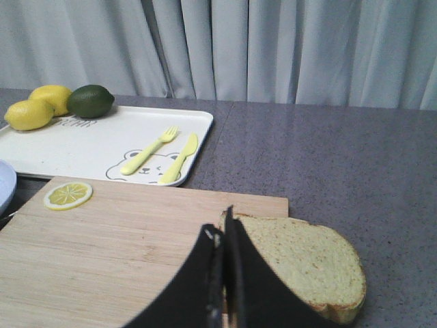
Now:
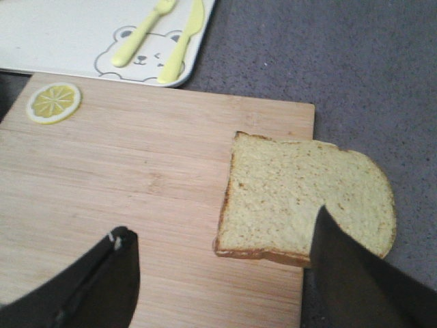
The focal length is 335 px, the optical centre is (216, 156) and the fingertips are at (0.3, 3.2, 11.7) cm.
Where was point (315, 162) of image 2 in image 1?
[290, 233]
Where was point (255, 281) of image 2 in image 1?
out of view
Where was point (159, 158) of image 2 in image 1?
[155, 235]
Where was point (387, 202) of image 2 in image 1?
[355, 263]
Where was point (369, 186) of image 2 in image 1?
[337, 251]
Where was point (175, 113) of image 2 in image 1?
[171, 203]
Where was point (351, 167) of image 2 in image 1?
[320, 237]
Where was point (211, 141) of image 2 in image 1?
[201, 222]
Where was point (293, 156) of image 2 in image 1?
[271, 228]
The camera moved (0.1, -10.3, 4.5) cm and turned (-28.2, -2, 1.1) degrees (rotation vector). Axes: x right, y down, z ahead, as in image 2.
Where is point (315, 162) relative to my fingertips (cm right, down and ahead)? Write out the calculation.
Same point in image 1: (290, 233)
Lens distortion: small
Without the rotation = (290, 233) rotated by (28.2, 2, -1.1) degrees = (303, 63)
Shift in y = 63 − 162 = -99 px
Pixels from centre = 63 − 156 = -93 px
Depth = (focal length × move down − pixels from centre × move ahead) ÷ shift = (335 × (-10.3) − (-93) × 4.5) ÷ (-99) = (-3450.5 − (-418.5)) ÷ (-99) = -3032 ÷ (-99) = 30.6 cm
Right of the camera = (x − centre x) × depth ÷ focal length = (315 − 216) × 30.6 ÷ 335 = 9.0 cm
Down from the camera = (y − centre y) × depth ÷ focal length = (162 − 156) × 30.6 ÷ 335 = 0.5 cm
From the fingertips = (right, down, depth) − fingertips = (9.0, 0.5, 30.6) − (0.3, 3.2, 11.7) = (8.7, -2.7, 18.9) cm
Between the fingers? no
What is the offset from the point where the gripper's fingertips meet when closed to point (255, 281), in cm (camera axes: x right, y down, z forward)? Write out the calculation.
Same point in image 1: out of view, so can't triangulate
Depth by eye ≈ 27.0 cm
Right of the camera = (x − centre x) × depth ÷ focal length = (255 − 216) × 27.0 ÷ 335 = 3.1 cm
Down from the camera = (y − centre y) × depth ÷ focal length = (281 − 156) × 27.0 ÷ 335 = 10.1 cm
From the fingertips = (right, down, depth) − fingertips = (3.1, 10.1, 27.0) − (0.3, 3.2, 11.7) = (2.8, 6.9, 15.3) cm
Between the fingers? no
